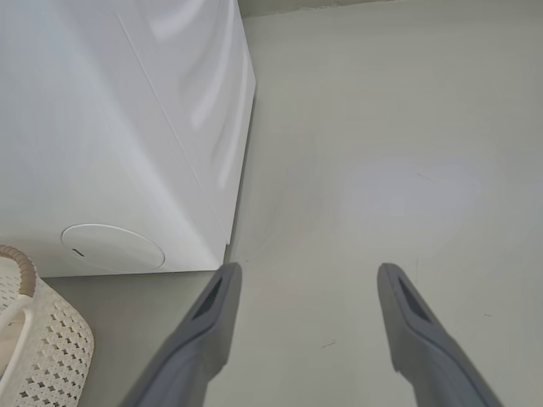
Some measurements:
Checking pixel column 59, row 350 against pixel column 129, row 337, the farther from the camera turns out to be pixel column 129, row 337.
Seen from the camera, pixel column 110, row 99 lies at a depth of 23cm.
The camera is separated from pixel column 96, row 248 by 39cm.
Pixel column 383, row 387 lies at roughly 32cm from the camera.
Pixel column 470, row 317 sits 35cm from the camera.
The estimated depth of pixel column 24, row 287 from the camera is 31cm.
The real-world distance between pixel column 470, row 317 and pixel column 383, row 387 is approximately 12cm.
